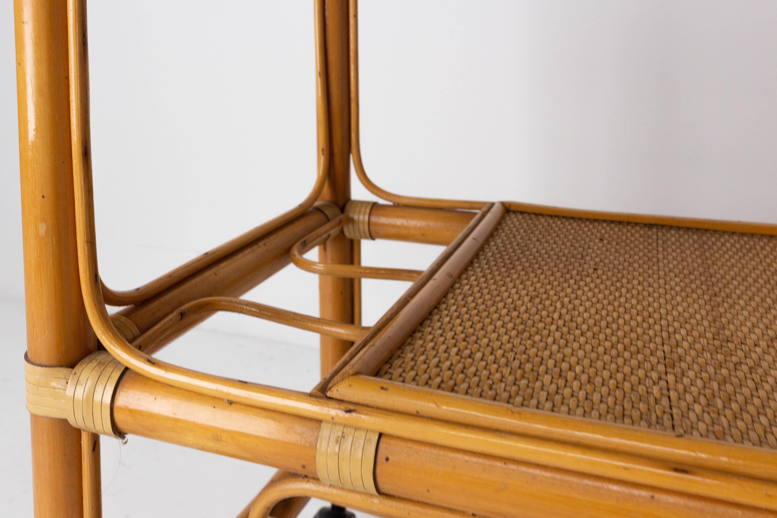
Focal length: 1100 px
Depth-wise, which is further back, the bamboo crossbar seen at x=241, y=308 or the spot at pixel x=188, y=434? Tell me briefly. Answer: I think the bamboo crossbar seen at x=241, y=308.
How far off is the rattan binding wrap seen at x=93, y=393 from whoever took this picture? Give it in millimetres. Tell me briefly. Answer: Approximately 637 mm.
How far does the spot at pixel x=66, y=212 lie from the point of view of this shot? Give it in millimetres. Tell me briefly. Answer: Maybe 624 mm.
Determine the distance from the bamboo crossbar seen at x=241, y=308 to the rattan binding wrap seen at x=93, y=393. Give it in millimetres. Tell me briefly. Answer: ~125 mm
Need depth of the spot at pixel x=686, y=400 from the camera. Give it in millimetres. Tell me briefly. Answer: 591 mm or so.
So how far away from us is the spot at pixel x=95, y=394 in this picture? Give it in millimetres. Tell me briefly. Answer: It's roughly 637 mm from the lens.
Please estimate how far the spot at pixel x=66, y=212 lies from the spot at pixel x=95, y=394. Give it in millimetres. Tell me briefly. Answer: Looks like 107 mm.
